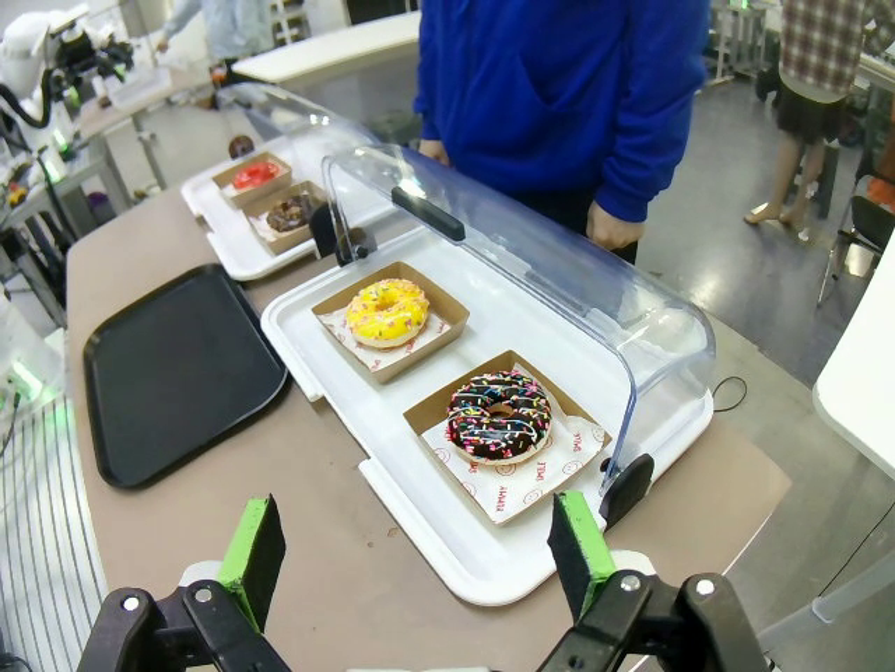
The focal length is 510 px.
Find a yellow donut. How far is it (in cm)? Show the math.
Position in the image: (389, 311)
Endpoints: (351, 331), (423, 295)
Span in pixels = √((423 - 351)² + (331 - 295)²) = 80 px
Physical span ≈ 9.0 cm
Distance = focal length × physical span / span in pixels = 510 × 9.0 / 80 = 57.4 cm
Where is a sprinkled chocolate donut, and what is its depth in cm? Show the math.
Position in the image: (498, 413)
Endpoints: (449, 416), (550, 416)
Span in pixels = 550 - 449 = 101 px
Physical span ≈ 8.9 cm
Distance = focal length × physical span / span in pixels = 510 × 8.9 / 101 = 44.9 cm
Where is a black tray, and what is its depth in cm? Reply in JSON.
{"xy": [182, 367], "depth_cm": 58.2}
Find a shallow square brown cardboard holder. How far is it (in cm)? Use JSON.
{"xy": [445, 307], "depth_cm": 56.3}
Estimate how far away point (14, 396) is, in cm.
72.0
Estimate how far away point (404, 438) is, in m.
0.475
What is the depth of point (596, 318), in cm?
31.4
